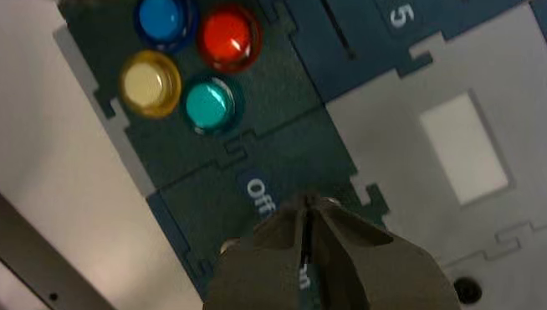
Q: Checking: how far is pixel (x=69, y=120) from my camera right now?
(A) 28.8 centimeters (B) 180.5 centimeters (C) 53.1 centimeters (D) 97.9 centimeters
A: (A)
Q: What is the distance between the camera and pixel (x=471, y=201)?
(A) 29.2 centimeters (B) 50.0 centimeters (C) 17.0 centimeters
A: (C)
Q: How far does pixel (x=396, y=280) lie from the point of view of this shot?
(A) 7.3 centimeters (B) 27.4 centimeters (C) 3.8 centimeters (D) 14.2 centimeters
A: (A)
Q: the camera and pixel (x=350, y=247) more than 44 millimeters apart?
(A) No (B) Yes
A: (B)
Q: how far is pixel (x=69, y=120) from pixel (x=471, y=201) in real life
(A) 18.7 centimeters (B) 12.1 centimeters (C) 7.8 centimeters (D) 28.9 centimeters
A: (D)
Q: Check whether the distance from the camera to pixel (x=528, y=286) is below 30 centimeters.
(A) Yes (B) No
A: (A)
